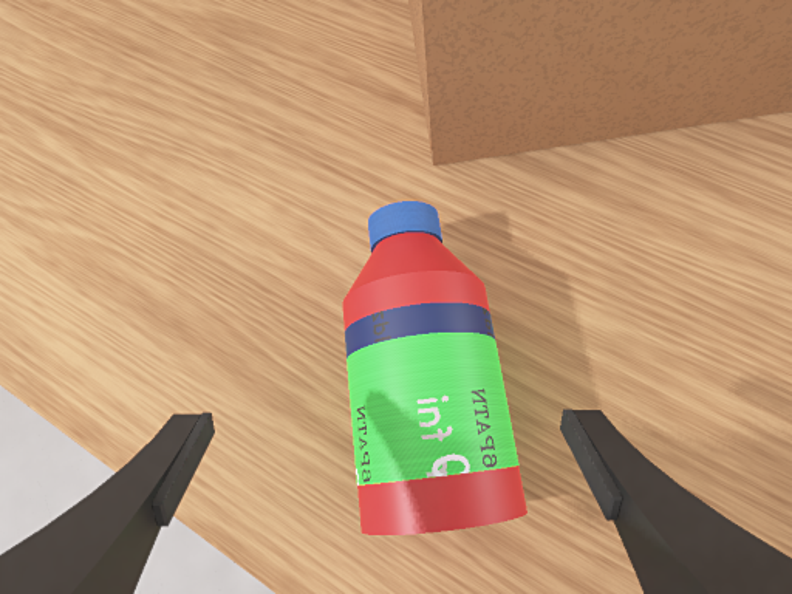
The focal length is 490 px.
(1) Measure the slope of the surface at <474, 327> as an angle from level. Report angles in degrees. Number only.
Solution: 45
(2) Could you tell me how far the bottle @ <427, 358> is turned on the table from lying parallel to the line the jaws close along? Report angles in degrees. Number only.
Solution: 84
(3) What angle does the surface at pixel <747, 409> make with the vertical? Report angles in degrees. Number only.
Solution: 90
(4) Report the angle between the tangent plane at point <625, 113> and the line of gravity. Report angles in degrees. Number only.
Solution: 0
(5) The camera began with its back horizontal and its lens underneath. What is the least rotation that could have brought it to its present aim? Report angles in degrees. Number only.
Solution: 20
